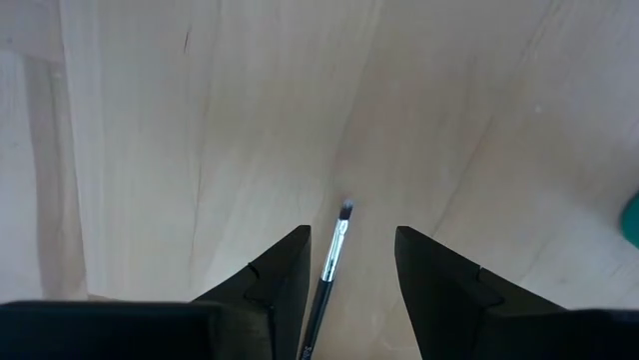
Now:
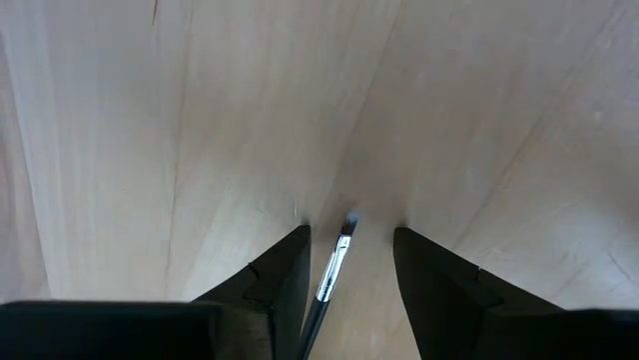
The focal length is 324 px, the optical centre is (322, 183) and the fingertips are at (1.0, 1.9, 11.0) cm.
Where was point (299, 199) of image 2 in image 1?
[302, 194]
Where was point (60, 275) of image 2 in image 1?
[98, 274]
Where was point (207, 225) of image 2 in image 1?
[224, 220]
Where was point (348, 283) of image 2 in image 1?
[349, 265]
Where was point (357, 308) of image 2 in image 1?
[358, 287]
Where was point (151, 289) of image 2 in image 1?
[175, 283]
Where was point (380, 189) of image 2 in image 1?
[369, 181]
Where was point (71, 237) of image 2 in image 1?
[108, 237]
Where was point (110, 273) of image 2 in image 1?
[140, 269]
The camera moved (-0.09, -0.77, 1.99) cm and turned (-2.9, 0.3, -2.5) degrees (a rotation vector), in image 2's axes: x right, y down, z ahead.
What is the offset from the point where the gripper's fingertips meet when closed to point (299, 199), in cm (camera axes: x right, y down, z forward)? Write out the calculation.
In image 1: (302, 194)
Lens distortion: small
Without the rotation = (302, 194) rotated by (2.9, -0.3, 2.5) degrees = (300, 177)
Shift in y = 177 - 199 = -22 px
Pixels from centre = 177 - 183 = -6 px
Depth = (focal length * move down - pixels from centre * move ahead) / shift = (324 * (-0.77) - (-6) * 1.99) / (-22) = (-249.48 - (-11.94)) / (-22) = -237.54 / (-22) = 10.8 cm
Right of the camera = (x - centre x) * depth / focal length = (299 - 322) * 10.8 / 324 = -0.8 cm
Down from the camera = (y - centre y) * depth / focal length = (199 - 183) * 10.8 / 324 = 0.5 cm
From the fingertips = (right, down, depth) - fingertips = (-0.8, 0.5, 10.8) - (1.0, 1.9, 11.0) = (-1.8, -1.4, -0.2) cm
Between the fingers? maybe
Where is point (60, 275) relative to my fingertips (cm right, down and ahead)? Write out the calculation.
In image 1: (98, 274)
Lens distortion: small
Without the rotation = (98, 274) rotated by (2.9, -0.3, 2.5) degrees = (95, 247)
Shift in x = 95 - 60 = 35 px
Pixels from centre = 95 - 322 = -227 px
Depth = (focal length * move right - pixels from centre * move ahead) / shift = (324 * (-0.09) - (-227) * 1.99) / 35 = (-29.16 - (-451.73)) / 35 = 422.57 / 35 = 12.1 cm
Right of the camera = (x - centre x) * depth / focal length = (60 - 322) * 12.1 / 324 = -9.8 cm
Down from the camera = (y - centre y) * depth / focal length = (275 - 183) * 12.1 / 324 = 3.4 cm
From the fingertips = (right, down, depth) - fingertips = (-9.8, 3.4, 12.1) - (1.0, 1.9, 11.0) = (-10.8, 1.5, 1.1) cm
Between the fingers? no
